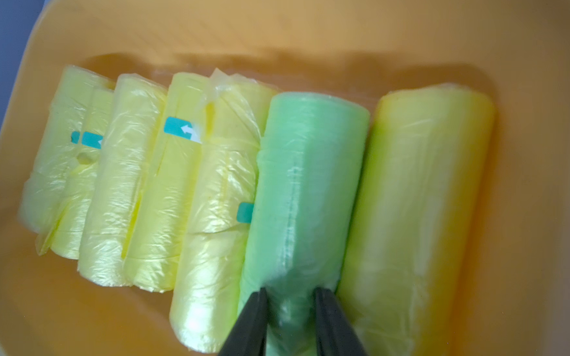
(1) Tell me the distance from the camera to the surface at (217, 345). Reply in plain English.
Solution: Maybe 110 mm.
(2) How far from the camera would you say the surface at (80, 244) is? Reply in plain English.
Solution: I'd say 155 mm.
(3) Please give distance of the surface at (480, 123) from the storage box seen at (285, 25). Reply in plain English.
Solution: 111 mm or so.
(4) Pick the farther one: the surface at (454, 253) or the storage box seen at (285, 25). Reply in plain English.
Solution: The storage box seen at (285, 25) sits farther back.
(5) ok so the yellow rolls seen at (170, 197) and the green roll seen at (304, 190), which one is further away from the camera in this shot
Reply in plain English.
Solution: Probably the yellow rolls.
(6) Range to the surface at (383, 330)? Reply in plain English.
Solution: Its depth is about 77 mm.
